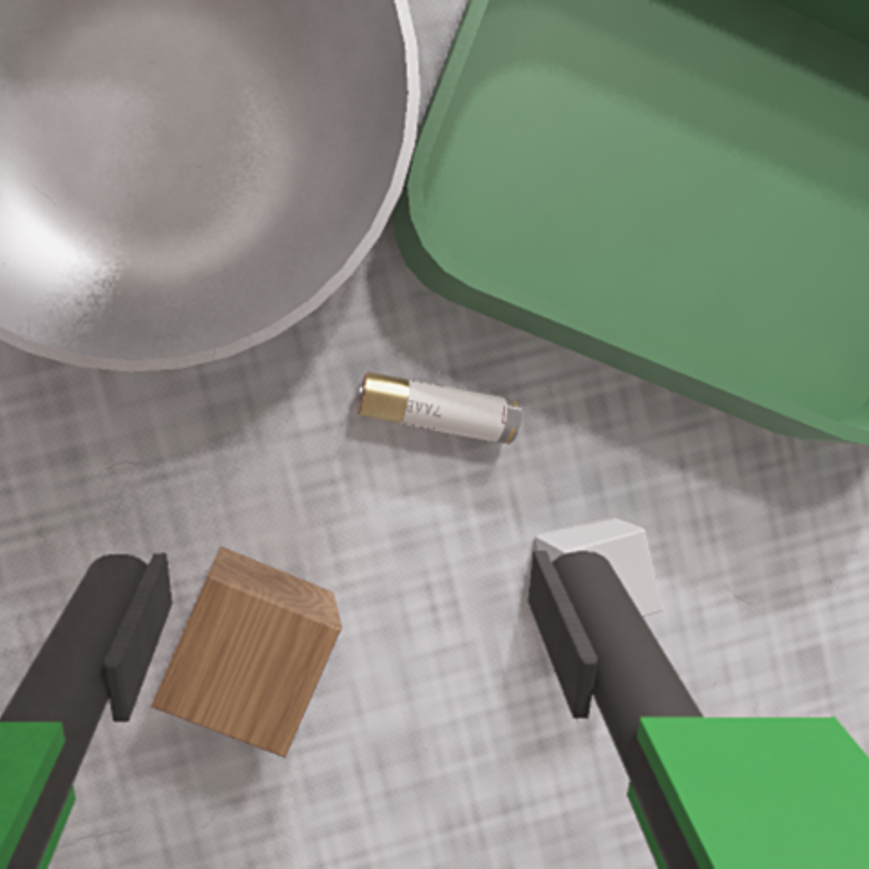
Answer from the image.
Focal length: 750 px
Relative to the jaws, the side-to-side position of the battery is 1.1 inches right.
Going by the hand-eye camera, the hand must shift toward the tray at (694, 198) up.
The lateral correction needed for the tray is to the right.
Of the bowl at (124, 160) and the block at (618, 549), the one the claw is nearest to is the block.
